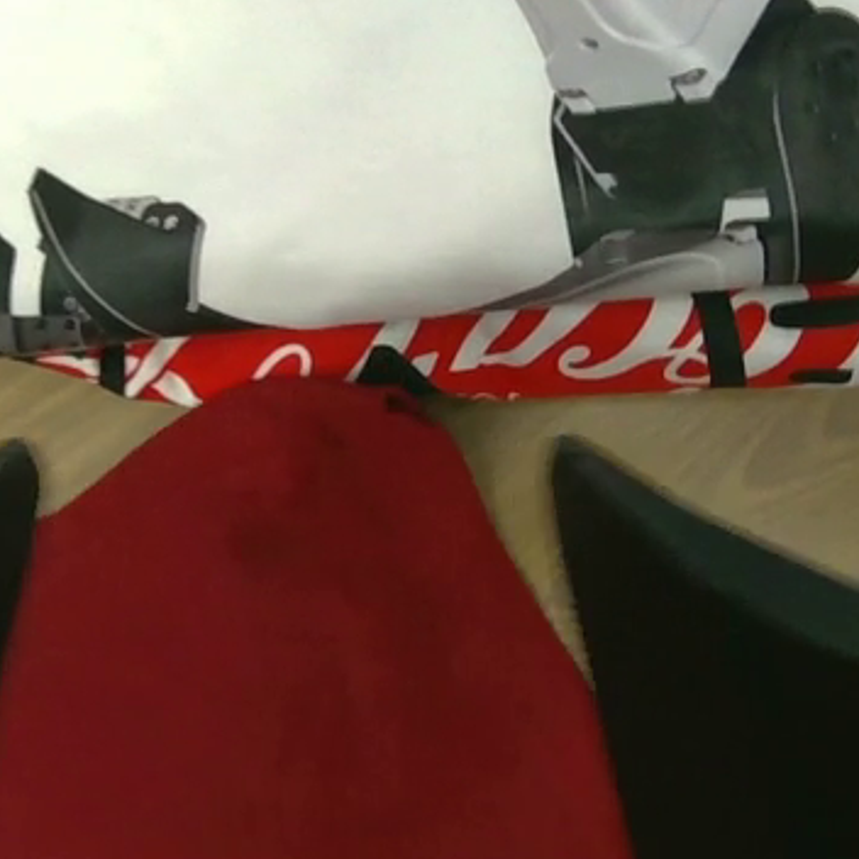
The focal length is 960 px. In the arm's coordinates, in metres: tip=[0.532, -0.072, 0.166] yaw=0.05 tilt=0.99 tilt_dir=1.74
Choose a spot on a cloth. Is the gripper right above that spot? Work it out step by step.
Cloth: at (218, 1)
Going straight down, the gripper lands at: (345, 454)
Gap right in the image ≈ -0.026 m
Gap up in the image ≈ 0.100 m
Image right, in the arm's axes = (cos(yaw), sin(yaw)) = (cos(0.05), sin(0.05)) = (0.999, 0.050)
Image up, in the arm's axes = (-sin(yaw), cos(yaw)) = (-0.050, 0.999)
Move = gap right × image right + gap up × image up = -0.026 × (0.999, 0.050) + 0.100 × (-0.050, 0.999) = (-0.031, 0.099) m
Goal = tip + move = (0.532, -0.072) + (-0.031, 0.099) = (0.501, 0.027) m
Length of the move = √((-0.031)² + 0.099²) = 0.104 m
Lined up (within 0.02 m)? 0.104 ≥ 0.02, so no
